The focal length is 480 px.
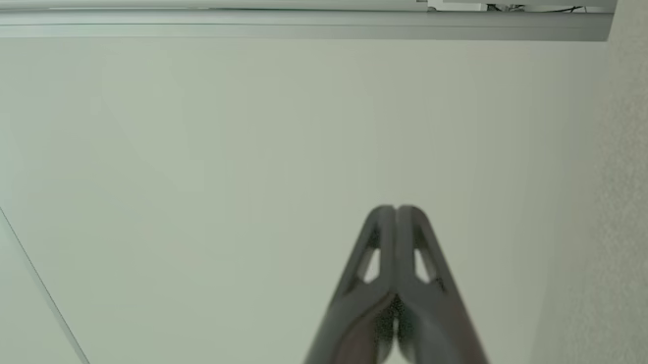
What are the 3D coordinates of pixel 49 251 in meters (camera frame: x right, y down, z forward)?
(-0.532, 0.137, 1.024)

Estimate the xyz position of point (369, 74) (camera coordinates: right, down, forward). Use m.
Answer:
(0.067, -0.159, 0.711)

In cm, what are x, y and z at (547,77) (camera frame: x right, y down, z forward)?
(32.1, -15.3, 66.1)

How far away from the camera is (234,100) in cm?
77.1

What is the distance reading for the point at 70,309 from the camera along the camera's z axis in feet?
3.681

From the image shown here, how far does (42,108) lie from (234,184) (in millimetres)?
315

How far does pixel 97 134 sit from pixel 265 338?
53.6 cm

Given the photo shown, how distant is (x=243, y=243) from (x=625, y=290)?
0.741 metres

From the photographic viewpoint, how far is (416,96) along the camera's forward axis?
71.7 centimetres

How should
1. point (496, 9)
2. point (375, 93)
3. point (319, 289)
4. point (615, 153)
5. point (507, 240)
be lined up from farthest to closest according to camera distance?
point (319, 289)
point (507, 240)
point (375, 93)
point (496, 9)
point (615, 153)

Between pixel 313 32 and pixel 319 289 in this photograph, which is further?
pixel 319 289

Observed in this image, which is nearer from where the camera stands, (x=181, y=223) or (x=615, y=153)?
(x=615, y=153)

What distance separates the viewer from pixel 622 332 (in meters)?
0.273

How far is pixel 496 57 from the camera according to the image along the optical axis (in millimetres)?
662

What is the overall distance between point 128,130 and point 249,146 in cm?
19.6

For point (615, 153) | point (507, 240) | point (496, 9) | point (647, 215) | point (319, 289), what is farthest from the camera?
point (319, 289)

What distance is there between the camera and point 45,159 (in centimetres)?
89.1

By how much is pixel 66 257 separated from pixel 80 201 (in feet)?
0.535

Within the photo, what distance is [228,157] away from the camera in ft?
2.726

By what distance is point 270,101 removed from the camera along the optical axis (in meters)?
0.761

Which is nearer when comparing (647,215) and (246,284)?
(647,215)

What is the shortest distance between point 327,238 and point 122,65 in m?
0.429

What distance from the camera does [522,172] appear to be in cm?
75.3
